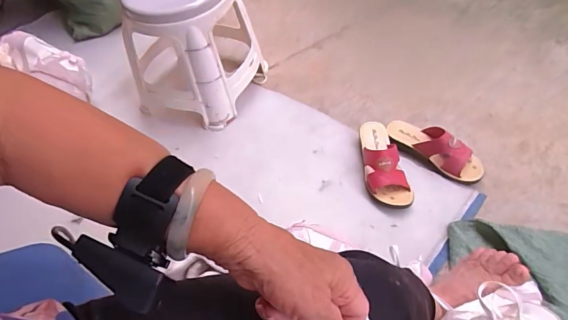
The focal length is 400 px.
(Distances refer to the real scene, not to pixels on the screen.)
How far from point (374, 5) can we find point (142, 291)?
4.329 feet

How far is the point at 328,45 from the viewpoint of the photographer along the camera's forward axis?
46.79 inches

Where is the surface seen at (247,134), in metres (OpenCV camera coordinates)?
(-0.092, -0.066, 1.016)

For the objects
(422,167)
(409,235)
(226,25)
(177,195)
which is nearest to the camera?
(177,195)

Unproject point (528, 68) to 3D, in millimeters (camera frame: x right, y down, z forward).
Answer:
(658, -245, 1075)

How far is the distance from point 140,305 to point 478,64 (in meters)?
1.050

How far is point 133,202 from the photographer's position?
0.853 feet

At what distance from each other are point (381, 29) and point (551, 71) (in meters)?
0.469

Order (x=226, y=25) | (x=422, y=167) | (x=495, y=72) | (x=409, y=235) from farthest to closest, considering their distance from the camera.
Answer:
(x=226, y=25) > (x=495, y=72) > (x=422, y=167) > (x=409, y=235)

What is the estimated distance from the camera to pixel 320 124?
39.38 inches

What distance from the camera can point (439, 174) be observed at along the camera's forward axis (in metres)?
0.878

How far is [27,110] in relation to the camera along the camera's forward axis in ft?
0.853

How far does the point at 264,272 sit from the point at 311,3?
123.8 cm

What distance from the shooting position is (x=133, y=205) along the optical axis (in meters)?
0.261

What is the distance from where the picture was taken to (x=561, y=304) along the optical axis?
2.238 feet

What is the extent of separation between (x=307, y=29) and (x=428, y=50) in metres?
0.369

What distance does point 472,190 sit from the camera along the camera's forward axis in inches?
33.37

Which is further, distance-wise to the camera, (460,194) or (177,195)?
(460,194)

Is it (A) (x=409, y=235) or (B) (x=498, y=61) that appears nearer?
(A) (x=409, y=235)

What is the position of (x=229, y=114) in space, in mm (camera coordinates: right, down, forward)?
(-140, -116, 1033)

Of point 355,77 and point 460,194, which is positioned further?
point 355,77

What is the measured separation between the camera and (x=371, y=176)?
2.757 ft

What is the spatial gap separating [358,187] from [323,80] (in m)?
0.369
